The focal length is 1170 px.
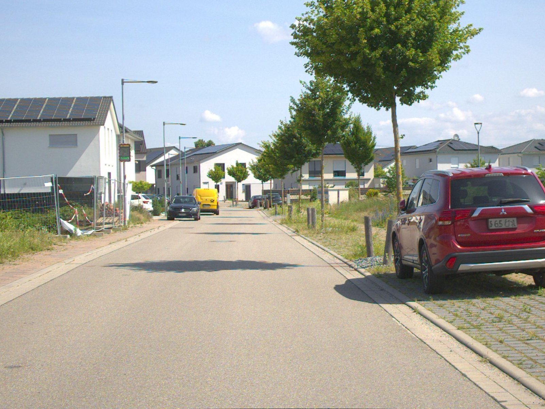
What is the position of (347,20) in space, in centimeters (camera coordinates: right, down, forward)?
(134, -327, 2086)

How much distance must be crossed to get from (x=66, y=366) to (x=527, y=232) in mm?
7028

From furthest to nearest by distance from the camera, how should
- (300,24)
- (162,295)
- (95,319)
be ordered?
(300,24), (162,295), (95,319)

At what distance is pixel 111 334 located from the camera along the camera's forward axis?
11993 millimetres

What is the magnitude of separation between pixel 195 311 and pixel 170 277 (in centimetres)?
520

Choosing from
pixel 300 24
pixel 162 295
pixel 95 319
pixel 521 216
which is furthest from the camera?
pixel 300 24

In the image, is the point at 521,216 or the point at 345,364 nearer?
the point at 345,364

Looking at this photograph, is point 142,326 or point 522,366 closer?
point 522,366

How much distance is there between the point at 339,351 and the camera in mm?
10642

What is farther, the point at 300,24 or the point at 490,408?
the point at 300,24

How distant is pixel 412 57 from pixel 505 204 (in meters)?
6.81

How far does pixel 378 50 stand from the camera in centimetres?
2051

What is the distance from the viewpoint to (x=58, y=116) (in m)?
68.7

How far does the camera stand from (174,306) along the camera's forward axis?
48.2ft

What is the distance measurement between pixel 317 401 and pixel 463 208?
6958mm

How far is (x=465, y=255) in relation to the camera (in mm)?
14778

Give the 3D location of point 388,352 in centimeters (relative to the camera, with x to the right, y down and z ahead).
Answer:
(107, 135, 1075)

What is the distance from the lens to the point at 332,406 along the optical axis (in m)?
8.14

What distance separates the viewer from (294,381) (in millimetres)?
9104

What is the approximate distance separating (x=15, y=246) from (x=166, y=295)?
8242mm

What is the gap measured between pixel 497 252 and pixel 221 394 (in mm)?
6934

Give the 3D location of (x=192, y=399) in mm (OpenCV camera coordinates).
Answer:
(-572, 1393, 8396)

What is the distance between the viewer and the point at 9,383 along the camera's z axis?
9.02 m
